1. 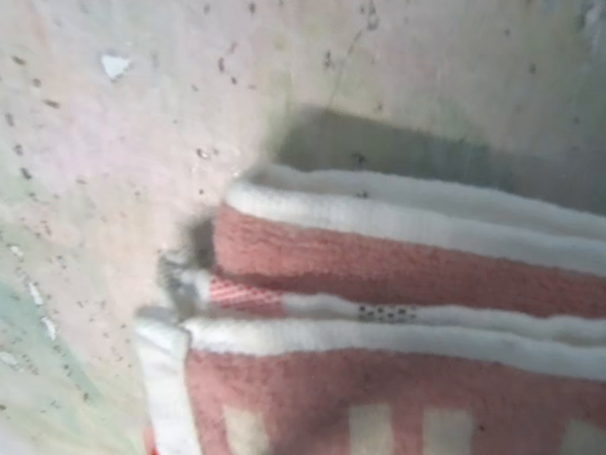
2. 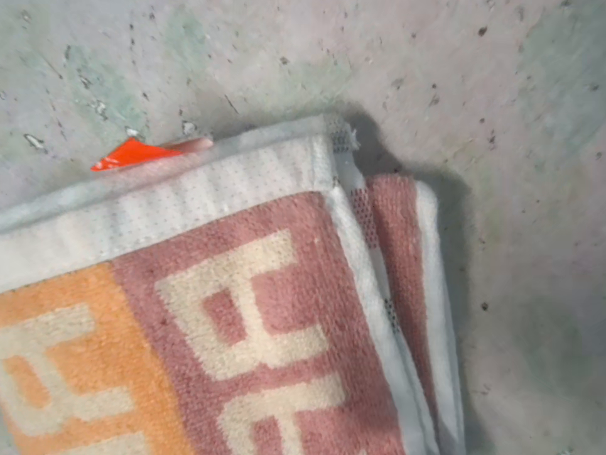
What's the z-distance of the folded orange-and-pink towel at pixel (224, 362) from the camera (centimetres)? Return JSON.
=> {"estimate_cm": 13.3}
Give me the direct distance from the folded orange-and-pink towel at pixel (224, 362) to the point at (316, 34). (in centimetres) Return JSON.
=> {"estimate_cm": 9.8}
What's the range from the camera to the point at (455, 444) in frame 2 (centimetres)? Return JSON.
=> {"estimate_cm": 12.5}
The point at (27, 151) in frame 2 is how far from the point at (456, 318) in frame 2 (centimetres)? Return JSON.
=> {"estimate_cm": 15.6}
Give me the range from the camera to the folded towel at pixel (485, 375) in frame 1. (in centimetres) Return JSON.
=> {"estimate_cm": 7.1}
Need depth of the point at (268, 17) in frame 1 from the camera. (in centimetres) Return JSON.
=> {"estimate_cm": 8.1}
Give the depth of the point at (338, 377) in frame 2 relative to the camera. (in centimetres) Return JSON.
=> {"estimate_cm": 12.1}
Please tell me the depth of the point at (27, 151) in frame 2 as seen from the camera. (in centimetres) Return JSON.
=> {"estimate_cm": 16.5}
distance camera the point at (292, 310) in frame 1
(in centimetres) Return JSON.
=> {"estimate_cm": 8.2}
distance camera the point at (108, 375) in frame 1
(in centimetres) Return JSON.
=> {"estimate_cm": 14.4}
